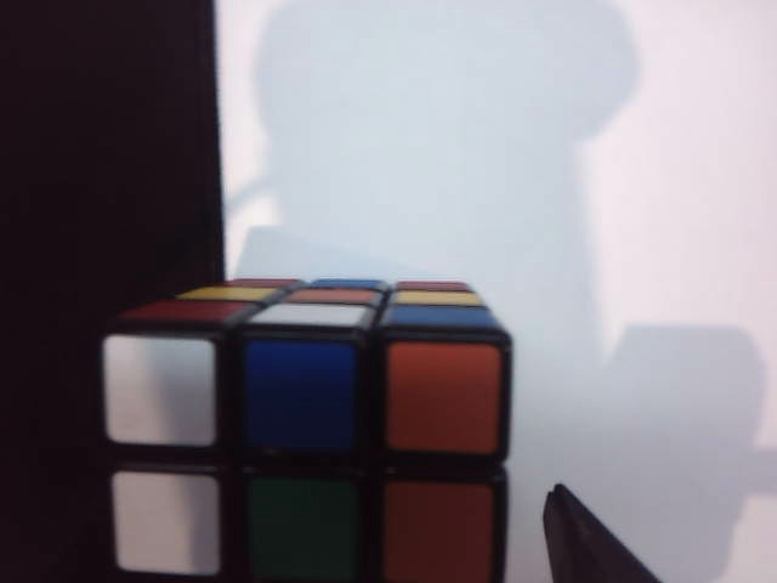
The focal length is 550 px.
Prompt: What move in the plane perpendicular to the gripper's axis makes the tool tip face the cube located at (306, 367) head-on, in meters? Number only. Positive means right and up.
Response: [-0.003, +0.034]

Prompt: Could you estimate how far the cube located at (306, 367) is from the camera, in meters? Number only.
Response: 0.074

